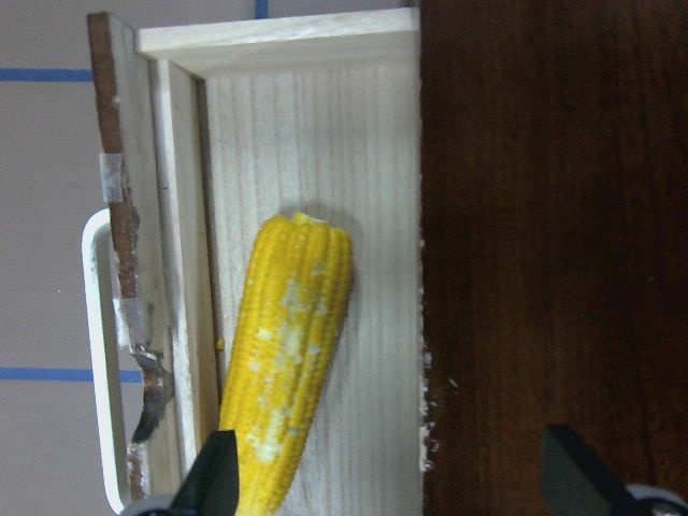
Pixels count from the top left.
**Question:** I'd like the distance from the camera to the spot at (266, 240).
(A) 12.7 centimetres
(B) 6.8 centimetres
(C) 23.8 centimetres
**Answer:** (C) 23.8 centimetres

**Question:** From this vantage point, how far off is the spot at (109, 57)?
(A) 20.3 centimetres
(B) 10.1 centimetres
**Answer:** (A) 20.3 centimetres

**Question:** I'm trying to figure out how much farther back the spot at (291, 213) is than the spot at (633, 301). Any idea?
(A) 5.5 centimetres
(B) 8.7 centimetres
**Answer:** (B) 8.7 centimetres

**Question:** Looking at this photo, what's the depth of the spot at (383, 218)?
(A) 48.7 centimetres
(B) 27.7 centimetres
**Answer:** (B) 27.7 centimetres

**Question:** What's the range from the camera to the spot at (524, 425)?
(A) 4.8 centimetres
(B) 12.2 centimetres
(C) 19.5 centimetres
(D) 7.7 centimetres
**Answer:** (C) 19.5 centimetres

